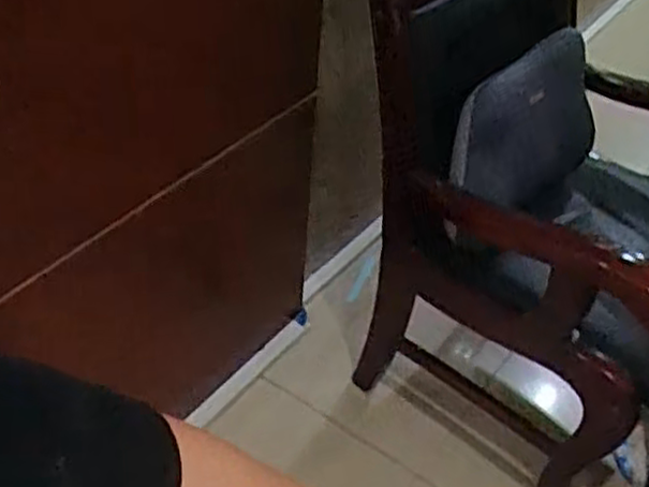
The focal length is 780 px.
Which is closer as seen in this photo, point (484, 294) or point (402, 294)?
point (484, 294)

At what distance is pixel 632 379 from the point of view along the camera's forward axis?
141.0 centimetres

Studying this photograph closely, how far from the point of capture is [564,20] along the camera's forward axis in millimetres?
1640

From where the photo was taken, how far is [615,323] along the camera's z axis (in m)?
1.36

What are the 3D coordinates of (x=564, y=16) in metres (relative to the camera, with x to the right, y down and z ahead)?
(0.486, -0.461, 1.637)

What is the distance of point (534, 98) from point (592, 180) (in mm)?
375

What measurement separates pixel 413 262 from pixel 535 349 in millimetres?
341

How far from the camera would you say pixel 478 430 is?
1863 millimetres

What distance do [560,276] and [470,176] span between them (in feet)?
0.78

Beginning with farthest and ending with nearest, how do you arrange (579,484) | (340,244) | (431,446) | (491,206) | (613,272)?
(340,244), (431,446), (579,484), (491,206), (613,272)

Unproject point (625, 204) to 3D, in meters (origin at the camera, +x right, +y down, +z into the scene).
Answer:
(0.640, -0.083, 1.725)

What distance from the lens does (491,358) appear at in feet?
6.86

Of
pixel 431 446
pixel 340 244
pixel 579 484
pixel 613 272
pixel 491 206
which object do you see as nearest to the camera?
pixel 613 272

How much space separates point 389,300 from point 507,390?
0.51 meters

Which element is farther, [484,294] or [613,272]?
[484,294]

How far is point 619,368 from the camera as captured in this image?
1403mm

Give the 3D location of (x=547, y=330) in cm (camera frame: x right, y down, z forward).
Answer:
(39.4, 15.6, 142.5)

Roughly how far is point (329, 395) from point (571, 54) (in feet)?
3.64

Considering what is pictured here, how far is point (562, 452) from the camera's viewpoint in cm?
152.7

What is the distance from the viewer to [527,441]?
1.76 meters

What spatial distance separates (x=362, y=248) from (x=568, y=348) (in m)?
1.01

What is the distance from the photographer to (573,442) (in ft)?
4.91

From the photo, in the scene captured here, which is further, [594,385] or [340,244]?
[340,244]
